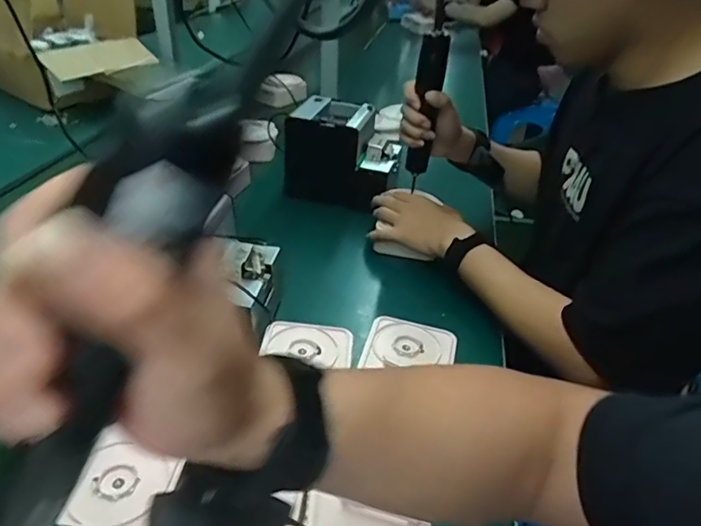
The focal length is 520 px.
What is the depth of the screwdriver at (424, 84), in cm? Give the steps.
Opposite edges: (438, 31), (411, 189)
True size across the line of sight ≈ 22.9 cm
Apparent size = √((438 - 411)² + (189 - 31)²) = 160 px
Depth = focal length · true size / apparent size = 520 · 22.9 / 160 = 74.4 cm
